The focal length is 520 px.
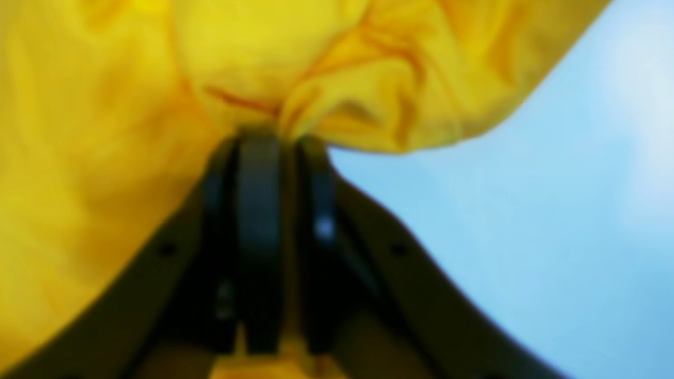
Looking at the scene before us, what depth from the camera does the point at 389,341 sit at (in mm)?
76

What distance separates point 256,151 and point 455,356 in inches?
2.14

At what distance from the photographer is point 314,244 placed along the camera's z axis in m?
0.089

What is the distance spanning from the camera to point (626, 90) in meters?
0.134

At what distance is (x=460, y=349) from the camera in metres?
0.065

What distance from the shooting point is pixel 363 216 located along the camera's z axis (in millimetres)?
94

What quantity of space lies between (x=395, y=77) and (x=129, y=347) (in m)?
0.085

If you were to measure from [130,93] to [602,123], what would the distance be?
0.403 feet

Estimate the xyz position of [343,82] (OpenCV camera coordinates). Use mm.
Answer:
(1, -25, 120)

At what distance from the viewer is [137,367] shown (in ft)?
0.198

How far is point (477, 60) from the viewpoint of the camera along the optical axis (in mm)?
124

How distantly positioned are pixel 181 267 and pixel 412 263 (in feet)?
0.118

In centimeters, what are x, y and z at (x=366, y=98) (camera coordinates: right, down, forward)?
(0.6, -2.1, 12.1)

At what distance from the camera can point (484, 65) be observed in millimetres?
125

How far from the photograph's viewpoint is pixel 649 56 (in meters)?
0.131

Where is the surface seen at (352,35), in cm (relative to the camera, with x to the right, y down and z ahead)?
(0.3, -3.6, 12.4)
